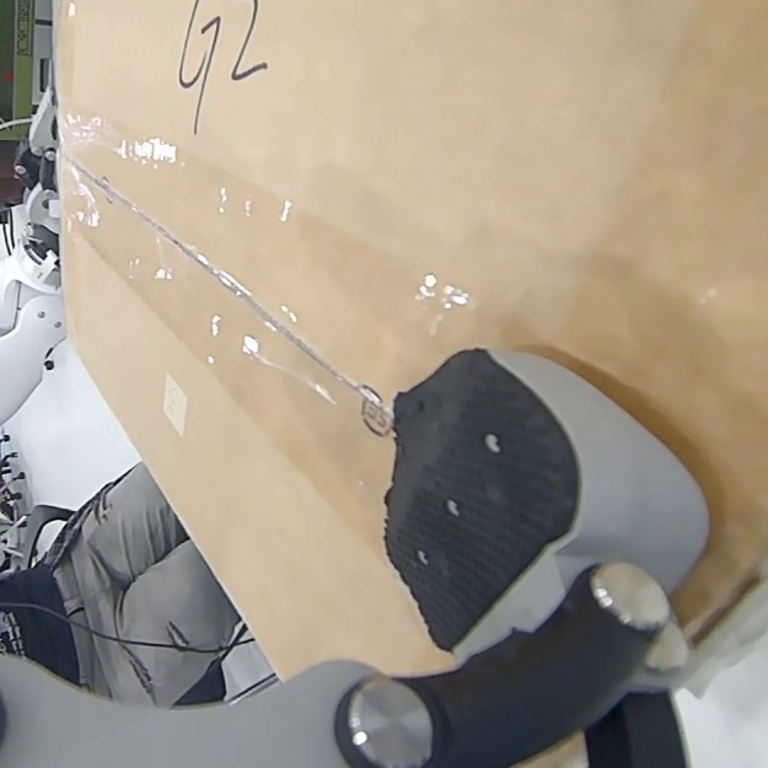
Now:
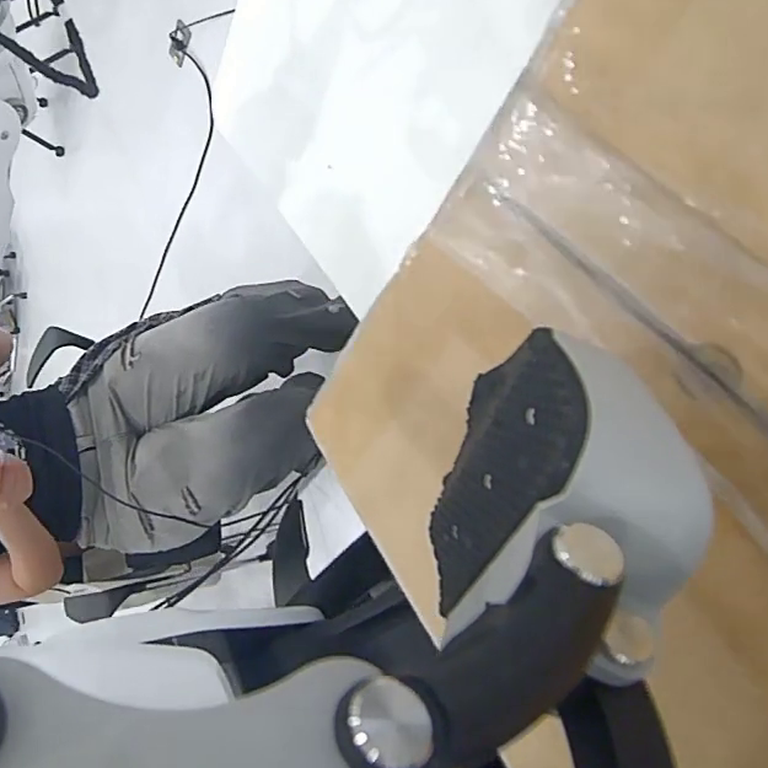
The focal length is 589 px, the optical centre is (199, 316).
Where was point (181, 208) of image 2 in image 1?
hidden
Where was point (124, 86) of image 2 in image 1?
hidden
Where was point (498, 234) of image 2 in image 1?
[94, 230]
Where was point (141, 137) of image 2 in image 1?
hidden
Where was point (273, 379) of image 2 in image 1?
hidden
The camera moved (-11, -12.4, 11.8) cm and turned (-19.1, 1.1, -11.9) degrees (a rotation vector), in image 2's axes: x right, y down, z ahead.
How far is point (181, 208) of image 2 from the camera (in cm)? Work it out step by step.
Match in image 1: hidden, so can't triangulate
Depth ≈ 198.1 cm
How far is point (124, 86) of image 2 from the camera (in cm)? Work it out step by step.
Match in image 1: hidden, so can't triangulate
Depth ≈ 236.7 cm
